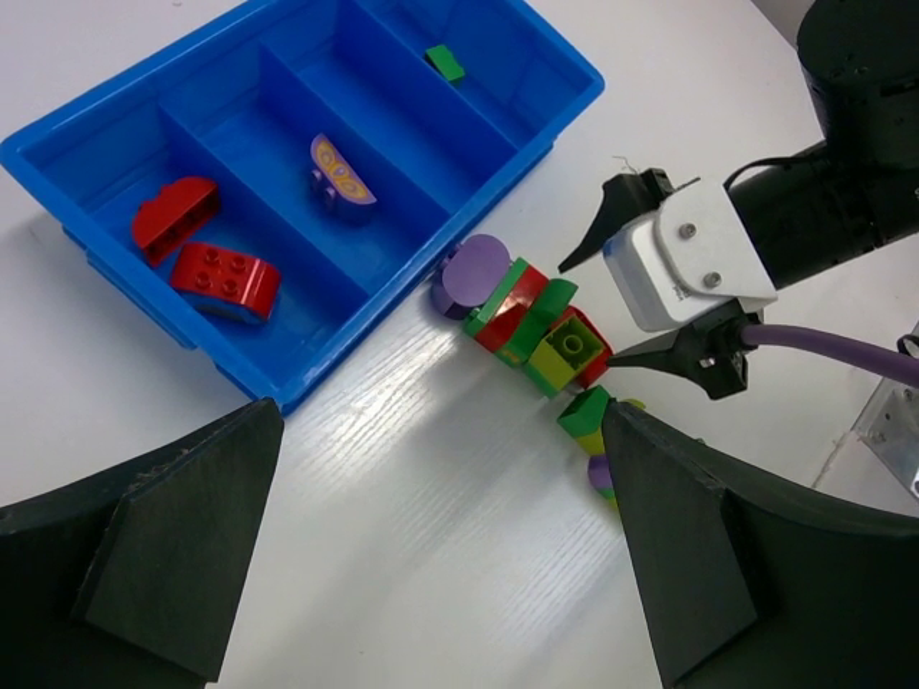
In a horizontally flipped copy of this photo, which side would the green lego at column 438, row 56 be on compared with the red lego at column 234, row 286, left or right?
=> Left.
If the camera photo were rotated 360 degrees, which side of the red lego at column 234, row 286 would the green lego at column 438, row 56 appear on: left or right?
=> Right.
